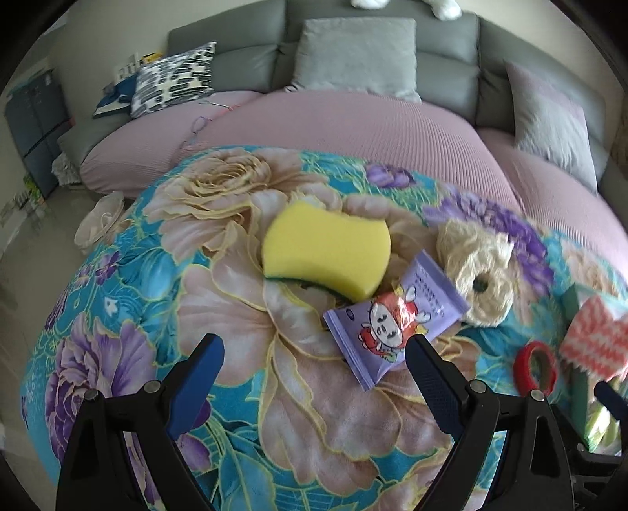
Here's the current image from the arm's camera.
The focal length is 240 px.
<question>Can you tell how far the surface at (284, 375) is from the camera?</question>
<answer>16 cm</answer>
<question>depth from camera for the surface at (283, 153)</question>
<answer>33 cm</answer>
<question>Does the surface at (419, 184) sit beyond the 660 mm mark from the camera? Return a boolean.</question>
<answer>false</answer>
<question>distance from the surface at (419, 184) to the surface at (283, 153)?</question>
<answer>20 cm</answer>
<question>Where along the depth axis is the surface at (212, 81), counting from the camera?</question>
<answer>74 cm</answer>
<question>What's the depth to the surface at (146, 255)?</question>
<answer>21 cm</answer>
